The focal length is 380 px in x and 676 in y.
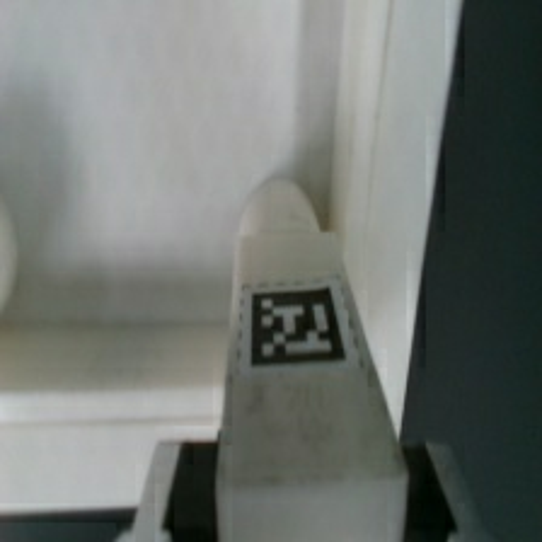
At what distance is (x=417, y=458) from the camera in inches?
3.19

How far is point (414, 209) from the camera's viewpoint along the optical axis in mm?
124

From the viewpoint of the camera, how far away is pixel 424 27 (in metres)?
0.11

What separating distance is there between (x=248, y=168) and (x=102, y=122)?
0.05m

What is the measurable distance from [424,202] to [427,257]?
0.133 ft

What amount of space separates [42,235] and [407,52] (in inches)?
5.22

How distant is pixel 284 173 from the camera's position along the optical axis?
14.5 cm

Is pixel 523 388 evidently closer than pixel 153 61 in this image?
No

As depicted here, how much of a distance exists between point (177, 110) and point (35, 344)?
0.243ft

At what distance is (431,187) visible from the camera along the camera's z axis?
12.3cm

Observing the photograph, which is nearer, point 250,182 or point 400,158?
point 400,158

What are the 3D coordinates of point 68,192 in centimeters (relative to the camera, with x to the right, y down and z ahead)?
(-7.5, -1.5, 14.0)

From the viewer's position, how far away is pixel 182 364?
5.57 inches

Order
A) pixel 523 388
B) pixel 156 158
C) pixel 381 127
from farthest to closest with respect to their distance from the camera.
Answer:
pixel 523 388 → pixel 156 158 → pixel 381 127

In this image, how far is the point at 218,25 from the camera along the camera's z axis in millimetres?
132

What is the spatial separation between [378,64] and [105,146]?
9.5 cm

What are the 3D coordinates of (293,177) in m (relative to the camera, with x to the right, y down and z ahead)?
(0.007, -0.019, 0.146)

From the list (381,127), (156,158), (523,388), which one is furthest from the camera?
(523,388)

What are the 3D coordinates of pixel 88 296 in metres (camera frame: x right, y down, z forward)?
(-0.073, 0.006, 0.150)

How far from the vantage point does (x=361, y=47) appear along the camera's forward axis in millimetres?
115

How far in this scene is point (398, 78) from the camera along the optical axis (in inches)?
4.50

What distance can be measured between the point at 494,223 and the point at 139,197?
5.63 inches
